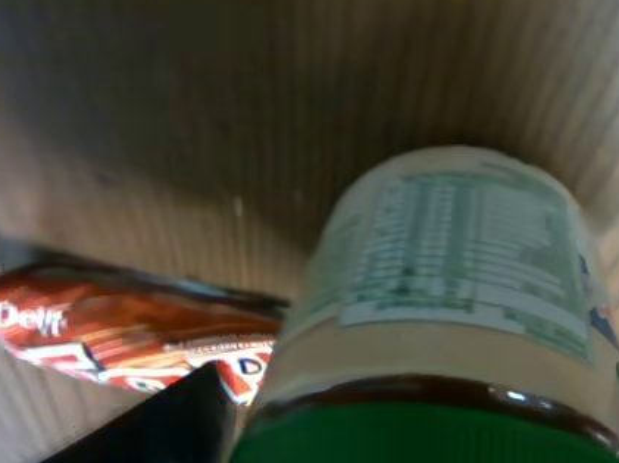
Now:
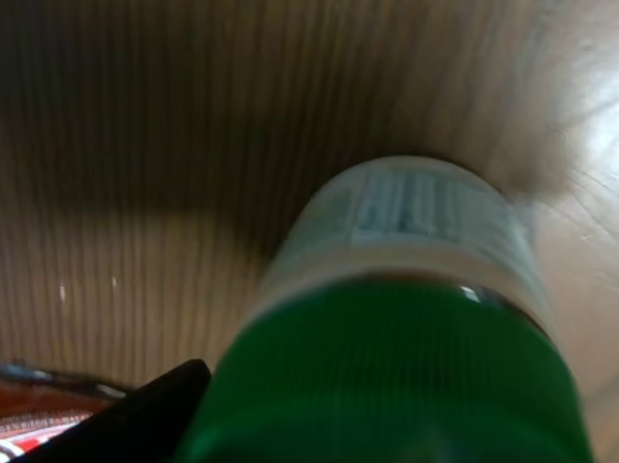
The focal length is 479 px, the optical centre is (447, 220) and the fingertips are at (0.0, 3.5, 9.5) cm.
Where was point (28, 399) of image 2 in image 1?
[209, 318]
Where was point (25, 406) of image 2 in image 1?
[210, 327]
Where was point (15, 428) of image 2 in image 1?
[205, 350]
